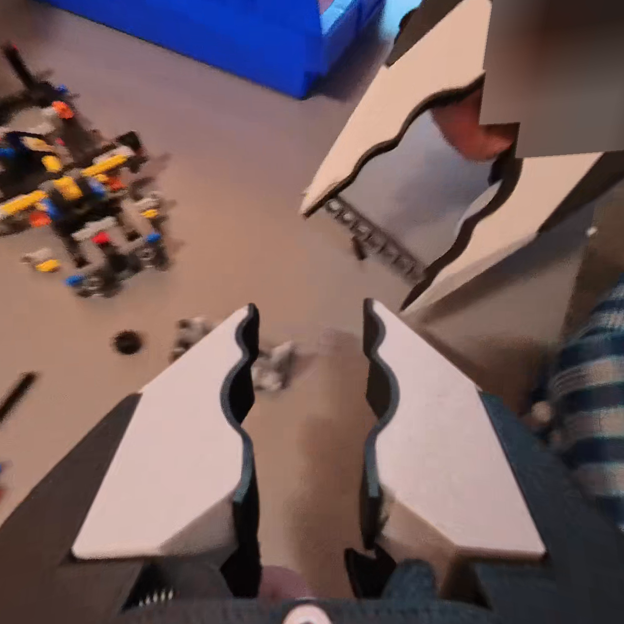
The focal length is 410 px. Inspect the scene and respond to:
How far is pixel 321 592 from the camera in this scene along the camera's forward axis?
16.9 cm

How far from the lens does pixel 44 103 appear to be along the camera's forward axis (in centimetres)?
30.2

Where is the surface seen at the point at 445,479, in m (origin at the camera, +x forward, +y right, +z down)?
(0.070, 0.024, 0.030)

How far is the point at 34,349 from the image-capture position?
0.710ft

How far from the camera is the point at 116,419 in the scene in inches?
3.30

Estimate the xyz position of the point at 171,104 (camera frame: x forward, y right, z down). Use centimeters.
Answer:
(31.9, -10.5, -15.0)

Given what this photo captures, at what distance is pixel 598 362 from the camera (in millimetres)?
181

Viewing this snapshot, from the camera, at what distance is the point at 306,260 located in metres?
0.26

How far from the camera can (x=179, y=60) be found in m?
0.35

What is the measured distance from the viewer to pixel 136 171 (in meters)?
0.27

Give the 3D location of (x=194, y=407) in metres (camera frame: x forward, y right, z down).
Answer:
(0.087, -0.026, 0.021)

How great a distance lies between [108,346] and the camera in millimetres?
221

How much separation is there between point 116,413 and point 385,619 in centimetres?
6.6
